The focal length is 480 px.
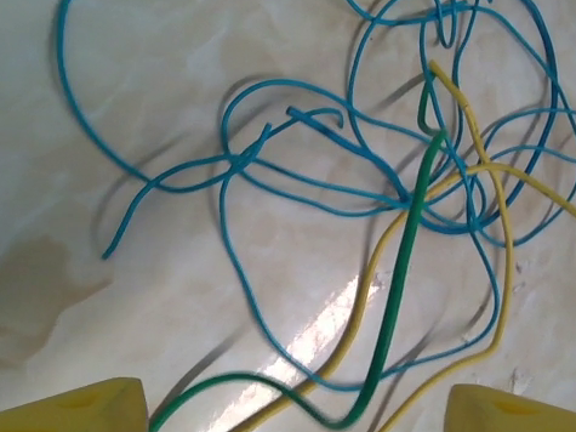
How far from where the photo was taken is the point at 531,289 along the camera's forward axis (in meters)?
0.23

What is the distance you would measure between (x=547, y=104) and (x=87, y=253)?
8.75 inches

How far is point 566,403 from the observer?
239mm

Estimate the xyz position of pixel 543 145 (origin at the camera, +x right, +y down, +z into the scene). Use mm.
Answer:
(124, -34, 229)

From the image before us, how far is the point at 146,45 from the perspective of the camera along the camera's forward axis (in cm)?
15.7

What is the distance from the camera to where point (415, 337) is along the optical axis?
0.654 ft

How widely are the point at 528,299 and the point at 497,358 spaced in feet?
0.11

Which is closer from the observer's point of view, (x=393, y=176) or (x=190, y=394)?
(x=190, y=394)

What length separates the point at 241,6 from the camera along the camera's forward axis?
0.17 m

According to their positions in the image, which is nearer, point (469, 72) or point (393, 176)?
point (393, 176)

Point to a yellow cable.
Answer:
(337,354)

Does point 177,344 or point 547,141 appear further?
point 547,141

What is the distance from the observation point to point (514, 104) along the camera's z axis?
22.8 centimetres

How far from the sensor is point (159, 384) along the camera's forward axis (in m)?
0.15

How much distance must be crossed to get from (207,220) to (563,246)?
185mm

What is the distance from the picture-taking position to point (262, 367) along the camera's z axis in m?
0.17

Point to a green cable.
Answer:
(392, 301)

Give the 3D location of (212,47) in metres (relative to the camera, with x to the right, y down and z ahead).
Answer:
(-0.026, -0.058, 0.166)

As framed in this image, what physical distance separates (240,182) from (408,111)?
0.08 metres
